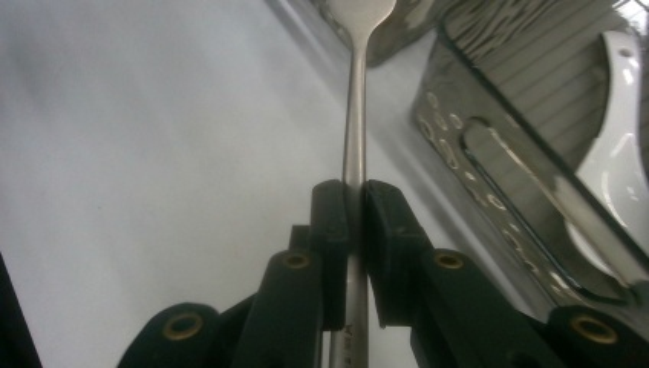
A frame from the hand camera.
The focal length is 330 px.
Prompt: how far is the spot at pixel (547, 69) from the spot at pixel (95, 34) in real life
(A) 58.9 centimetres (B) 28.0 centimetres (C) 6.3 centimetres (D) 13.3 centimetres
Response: B

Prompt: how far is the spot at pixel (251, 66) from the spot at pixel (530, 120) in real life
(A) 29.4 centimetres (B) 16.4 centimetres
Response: B

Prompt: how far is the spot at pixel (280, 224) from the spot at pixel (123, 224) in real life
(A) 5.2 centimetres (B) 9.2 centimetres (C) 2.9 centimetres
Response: B

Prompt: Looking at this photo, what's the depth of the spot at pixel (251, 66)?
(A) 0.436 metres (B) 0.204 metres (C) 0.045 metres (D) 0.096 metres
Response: B

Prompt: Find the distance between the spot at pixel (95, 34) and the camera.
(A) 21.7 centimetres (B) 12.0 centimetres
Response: A

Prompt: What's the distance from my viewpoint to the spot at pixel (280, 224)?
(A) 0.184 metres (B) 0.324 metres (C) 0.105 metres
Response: A

